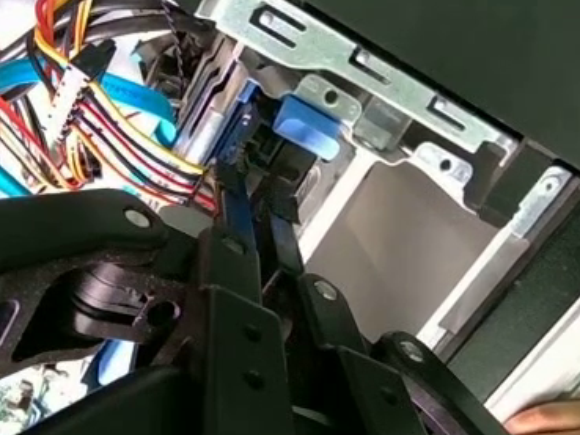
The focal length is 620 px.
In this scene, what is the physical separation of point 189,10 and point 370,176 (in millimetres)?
193

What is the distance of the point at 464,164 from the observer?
0.171m

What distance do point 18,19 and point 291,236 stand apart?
20.4 cm

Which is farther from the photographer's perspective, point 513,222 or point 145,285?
point 513,222

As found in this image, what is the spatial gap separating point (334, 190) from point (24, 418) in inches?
10.83

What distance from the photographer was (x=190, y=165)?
16.4 cm

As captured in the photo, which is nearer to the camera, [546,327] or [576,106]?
[576,106]

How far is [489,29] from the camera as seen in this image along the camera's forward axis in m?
0.144

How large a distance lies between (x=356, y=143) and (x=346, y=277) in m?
0.133

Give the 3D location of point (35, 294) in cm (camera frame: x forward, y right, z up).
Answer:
(9.0, -3.8, -1.2)

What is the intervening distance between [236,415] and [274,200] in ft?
0.299

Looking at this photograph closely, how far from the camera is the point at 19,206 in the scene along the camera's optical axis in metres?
0.092

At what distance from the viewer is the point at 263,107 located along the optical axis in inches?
6.53

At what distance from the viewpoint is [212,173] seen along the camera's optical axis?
0.521 feet

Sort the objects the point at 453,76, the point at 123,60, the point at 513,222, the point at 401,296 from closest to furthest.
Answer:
the point at 453,76 → the point at 513,222 → the point at 401,296 → the point at 123,60

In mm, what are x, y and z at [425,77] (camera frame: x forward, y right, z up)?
(150, 31, 32)

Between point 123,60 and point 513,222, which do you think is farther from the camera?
point 123,60

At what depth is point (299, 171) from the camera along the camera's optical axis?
170 mm

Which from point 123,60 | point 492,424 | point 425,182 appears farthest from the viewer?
point 123,60

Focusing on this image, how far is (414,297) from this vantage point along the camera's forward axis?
0.226 meters

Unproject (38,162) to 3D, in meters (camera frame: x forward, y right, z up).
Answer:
(0.236, -0.099, 0.022)

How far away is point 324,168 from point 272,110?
0.022 meters

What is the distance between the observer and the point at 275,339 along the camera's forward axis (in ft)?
0.307
